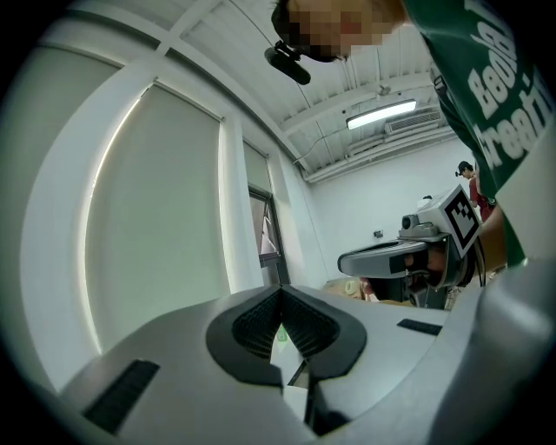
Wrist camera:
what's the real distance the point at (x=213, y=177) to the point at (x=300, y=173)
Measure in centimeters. 198.8 cm
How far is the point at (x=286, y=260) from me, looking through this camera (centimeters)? 152.9 cm
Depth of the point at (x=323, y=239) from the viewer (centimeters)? 251.3 cm
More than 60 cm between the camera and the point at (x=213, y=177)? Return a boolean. True
